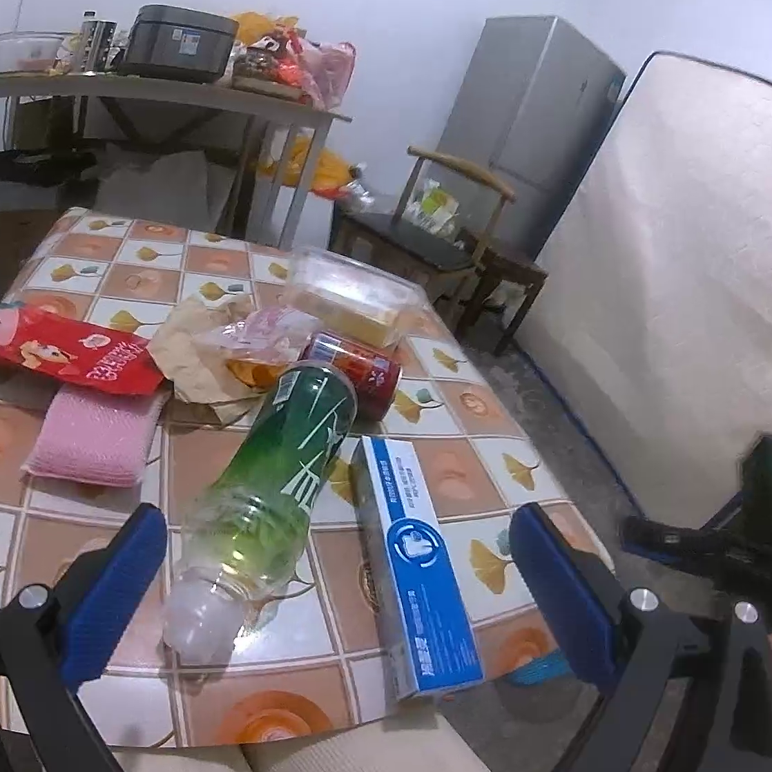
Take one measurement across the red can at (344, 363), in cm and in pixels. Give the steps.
True size ≈ 9.0 cm
Endpoints: (310, 338), (392, 399)
Apparent size = √((392 − 310)² + (399 − 338)²) = 102 px
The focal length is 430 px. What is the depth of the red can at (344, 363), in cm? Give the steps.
Depth = focal length × true size / apparent size = 430 × 9.0 / 102 = 37.9 cm
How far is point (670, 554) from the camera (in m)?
0.171
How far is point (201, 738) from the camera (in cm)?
17.1
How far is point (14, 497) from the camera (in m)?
0.219
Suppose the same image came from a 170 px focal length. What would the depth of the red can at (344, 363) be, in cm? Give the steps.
Depth = focal length × true size / apparent size = 170 × 9.0 / 102 = 15.0 cm
